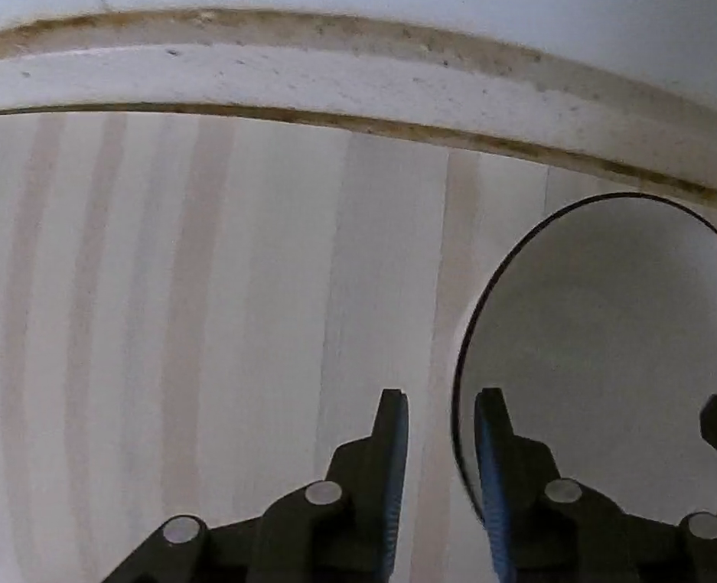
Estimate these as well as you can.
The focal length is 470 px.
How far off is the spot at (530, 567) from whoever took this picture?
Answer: Close to 58 millimetres.
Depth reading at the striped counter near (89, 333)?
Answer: It's about 161 millimetres away.
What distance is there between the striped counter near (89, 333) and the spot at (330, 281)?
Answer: Looks like 98 millimetres.
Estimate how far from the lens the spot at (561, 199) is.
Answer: 174 millimetres, roughly.
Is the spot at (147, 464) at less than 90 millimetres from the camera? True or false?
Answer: false
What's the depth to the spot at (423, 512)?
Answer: That's 163 millimetres.
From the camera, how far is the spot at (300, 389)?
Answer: I'd estimate 164 millimetres.
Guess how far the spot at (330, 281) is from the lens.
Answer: Roughly 167 millimetres from the viewpoint.
